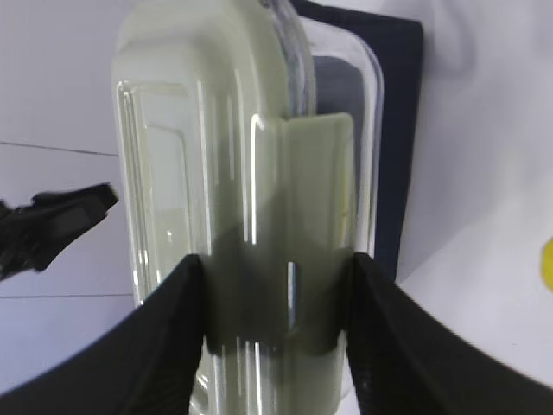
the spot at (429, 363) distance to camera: 6.8 cm
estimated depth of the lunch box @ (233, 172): 9.3 cm
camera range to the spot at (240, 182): 9.2 cm
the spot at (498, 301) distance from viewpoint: 29.2 cm
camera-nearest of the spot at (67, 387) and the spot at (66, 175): The spot at (67, 387)
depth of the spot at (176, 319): 8.5 cm
